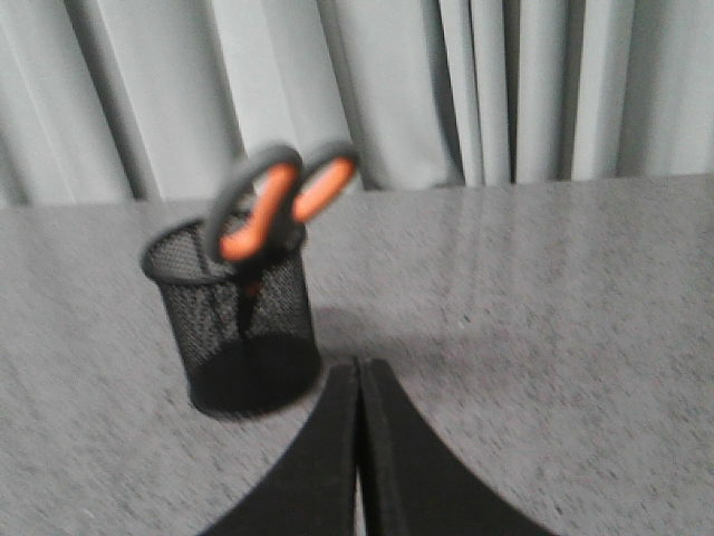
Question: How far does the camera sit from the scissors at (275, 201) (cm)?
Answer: 23.2

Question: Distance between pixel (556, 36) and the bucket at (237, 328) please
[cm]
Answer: 43.0

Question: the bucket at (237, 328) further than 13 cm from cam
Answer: Yes.

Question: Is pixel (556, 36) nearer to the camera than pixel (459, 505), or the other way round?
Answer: pixel (459, 505)

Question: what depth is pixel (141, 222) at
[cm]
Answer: 59.0

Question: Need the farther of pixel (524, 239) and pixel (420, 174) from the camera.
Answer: pixel (420, 174)

